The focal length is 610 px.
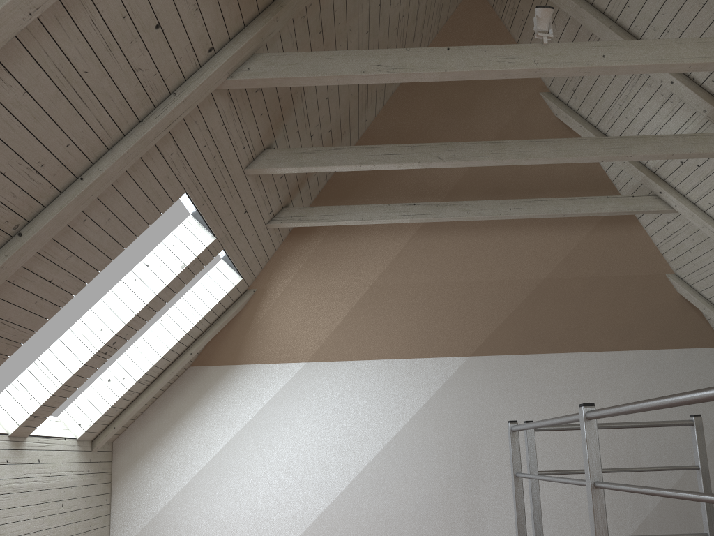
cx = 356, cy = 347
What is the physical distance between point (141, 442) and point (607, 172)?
3.08m

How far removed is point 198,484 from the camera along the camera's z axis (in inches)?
145

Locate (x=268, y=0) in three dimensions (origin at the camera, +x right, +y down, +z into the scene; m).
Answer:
(-0.27, -1.05, 1.85)

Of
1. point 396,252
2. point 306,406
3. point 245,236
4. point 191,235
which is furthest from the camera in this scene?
point 306,406

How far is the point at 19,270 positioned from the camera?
1.87 metres

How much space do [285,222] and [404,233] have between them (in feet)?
2.36

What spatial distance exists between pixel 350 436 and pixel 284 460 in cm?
42

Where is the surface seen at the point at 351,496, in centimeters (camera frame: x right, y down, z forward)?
(-3, 89, 365)

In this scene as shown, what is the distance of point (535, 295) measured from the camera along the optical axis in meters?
3.62

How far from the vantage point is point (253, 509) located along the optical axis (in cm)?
364

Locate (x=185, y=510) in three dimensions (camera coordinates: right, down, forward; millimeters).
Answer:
(-1021, 966, 3644)

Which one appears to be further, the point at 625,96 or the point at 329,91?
the point at 625,96

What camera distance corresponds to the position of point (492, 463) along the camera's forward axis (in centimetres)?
368

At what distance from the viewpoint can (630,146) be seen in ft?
8.20

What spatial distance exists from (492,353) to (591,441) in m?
2.29

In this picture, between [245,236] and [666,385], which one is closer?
[245,236]

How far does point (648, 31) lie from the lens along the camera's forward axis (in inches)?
96.1

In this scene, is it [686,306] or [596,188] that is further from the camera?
[686,306]

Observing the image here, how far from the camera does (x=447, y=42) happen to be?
3.01 metres

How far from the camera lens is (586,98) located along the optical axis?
297 cm

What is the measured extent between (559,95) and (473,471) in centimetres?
212

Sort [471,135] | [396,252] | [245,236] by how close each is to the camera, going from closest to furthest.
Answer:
1. [245,236]
2. [471,135]
3. [396,252]

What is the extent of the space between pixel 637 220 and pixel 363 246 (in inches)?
60.6
